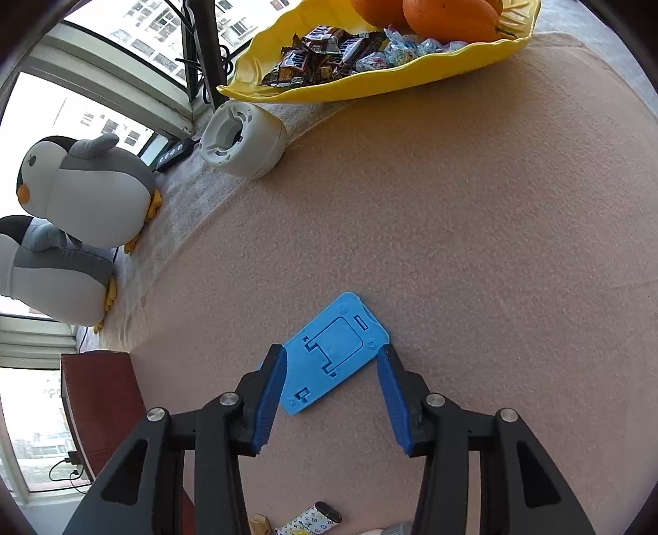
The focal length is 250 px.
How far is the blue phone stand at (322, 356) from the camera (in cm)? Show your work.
Physical span ≈ 3.6 cm
Endpoints: (301, 329), (343, 381)
Apparent span = √((343 − 301)² + (381 − 329)²) = 67 px
Distance = focal length × physical span / apparent span = 250 × 3.6 / 67 = 13.4 cm
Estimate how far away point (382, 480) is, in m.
0.117
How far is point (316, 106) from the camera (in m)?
0.167
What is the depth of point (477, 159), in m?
0.116
